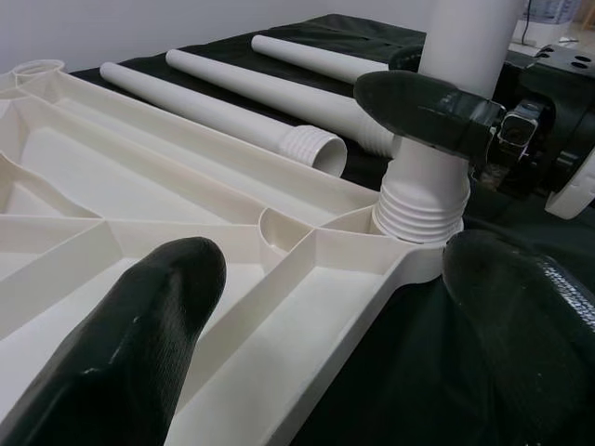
Question: Is the point at (x=355, y=429) at a shallower depth than the point at (x=92, y=318)? Format: JSON
Answer: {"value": false}

Question: What depth does the camera see the point at (x=512, y=300) at (cm)? Format: JSON
Answer: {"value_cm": 7.3}

Question: I'd like to know the distance between the point at (x=92, y=318) and the point at (x=355, y=429). [cm] Format: JSON
Answer: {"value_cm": 13.0}

Question: Is the point at (x=412, y=299) farther from the camera than the point at (x=425, y=144)? Format: JSON
Answer: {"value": true}

Question: Which object lies further away from the lens, the point at (x=511, y=171) or the point at (x=148, y=85)? Format: JSON
Answer: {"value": "point at (x=148, y=85)"}

Question: How much distance lies between the point at (x=412, y=299) and the point at (x=425, y=144), point to point (cm)? Format: JSON
Answer: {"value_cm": 9.4}

